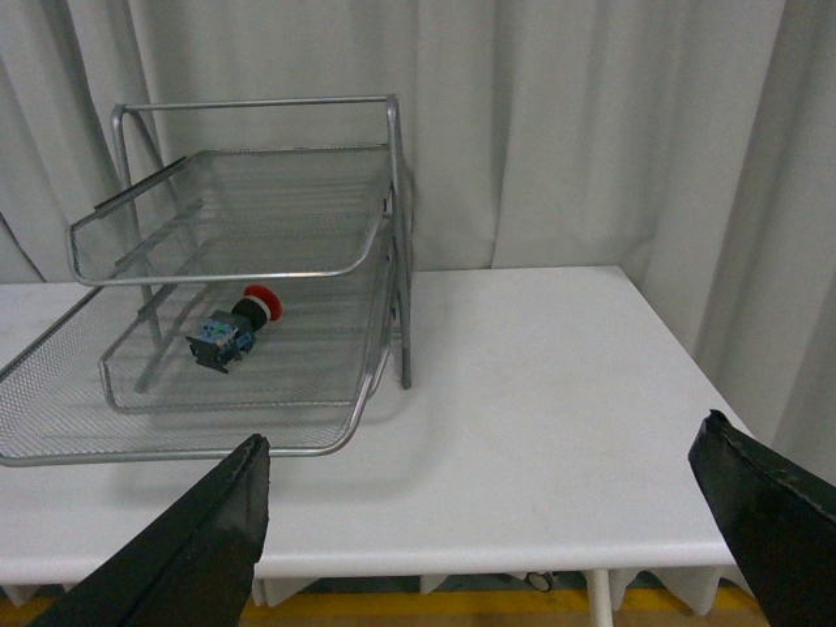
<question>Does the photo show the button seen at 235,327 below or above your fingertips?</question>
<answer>above</answer>
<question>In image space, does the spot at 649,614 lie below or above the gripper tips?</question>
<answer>below</answer>
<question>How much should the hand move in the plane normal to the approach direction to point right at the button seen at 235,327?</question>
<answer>left 15.7cm; down 14.6cm</answer>
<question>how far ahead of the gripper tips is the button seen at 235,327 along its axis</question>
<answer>28.5cm</answer>
